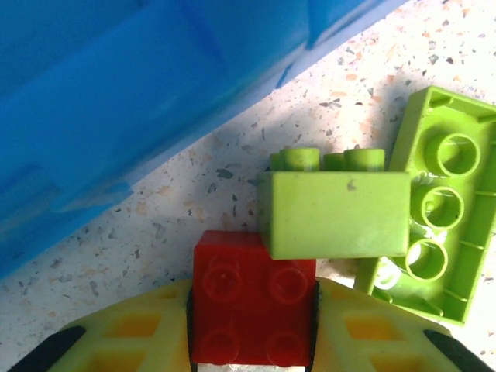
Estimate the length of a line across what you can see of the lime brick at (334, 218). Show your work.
Actual size ~ 1.9 cm
Edge pixels: (334, 171), (334, 257)
Size in the image = 257 - 171 = 86 px
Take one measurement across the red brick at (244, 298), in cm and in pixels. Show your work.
Actual size ~ 3.1 cm
Edge pixels: (193, 297), (312, 301)
Size in the image = sqrt((312 - 193)**2 + (301 - 297)**2) = 119 px
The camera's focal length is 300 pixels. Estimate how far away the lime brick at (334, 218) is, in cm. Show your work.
Depth = focal length * actual size / size in the image = 300 * 1.9 / 86 = 6.6 cm
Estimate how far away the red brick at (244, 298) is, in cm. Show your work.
Depth = focal length * actual size / size in the image = 300 * 3.1 / 119 = 7.8 cm
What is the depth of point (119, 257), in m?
0.09
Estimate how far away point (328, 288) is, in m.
0.08
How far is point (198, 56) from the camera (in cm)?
3.9
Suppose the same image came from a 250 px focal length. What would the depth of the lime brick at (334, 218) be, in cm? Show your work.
Depth = focal length * actual size / size in the image = 250 * 1.9 / 86 = 5.5 cm
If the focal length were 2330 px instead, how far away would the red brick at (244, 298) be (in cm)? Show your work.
Depth = focal length * actual size / size in the image = 2330 * 3.1 / 119 = 60.7 cm
